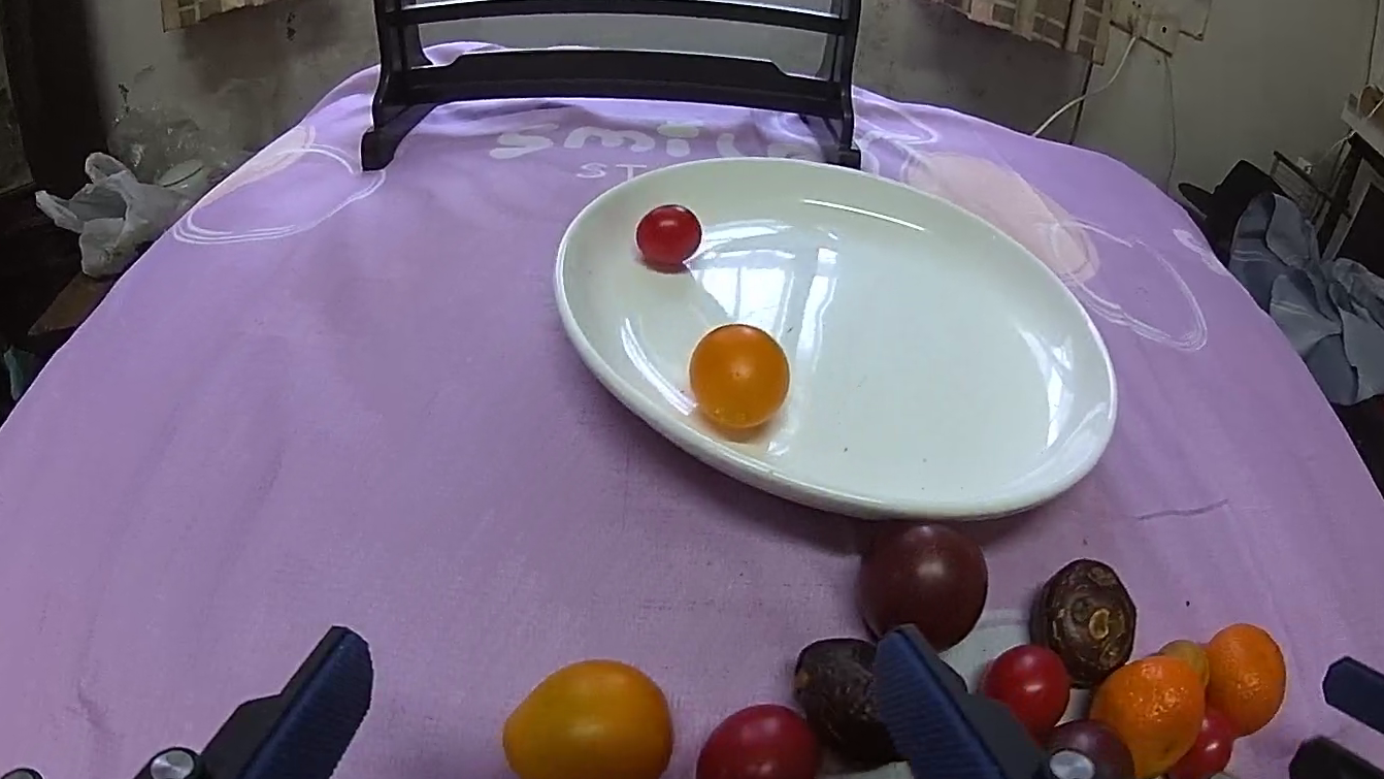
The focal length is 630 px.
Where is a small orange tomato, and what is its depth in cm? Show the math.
Location: (739, 378)
Edge pixels: (689, 382), (790, 382)
Apparent size = 790 - 689 = 101 px
True size ≈ 3.5 cm
Distance from the camera = focal length * true size / apparent size = 630 * 3.5 / 101 = 21.8 cm
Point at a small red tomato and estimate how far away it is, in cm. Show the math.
Location: (669, 236)
Edge pixels: (635, 238), (701, 238)
Apparent size = 701 - 635 = 66 px
True size ≈ 3.1 cm
Distance from the camera = focal length * true size / apparent size = 630 * 3.1 / 66 = 29.6 cm
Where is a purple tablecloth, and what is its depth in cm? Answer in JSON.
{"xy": [322, 401], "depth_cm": 23.7}
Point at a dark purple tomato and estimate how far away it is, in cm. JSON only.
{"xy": [925, 584], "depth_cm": 16.0}
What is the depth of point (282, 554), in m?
0.192
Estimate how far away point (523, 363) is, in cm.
25.5
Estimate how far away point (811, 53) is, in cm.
89.2
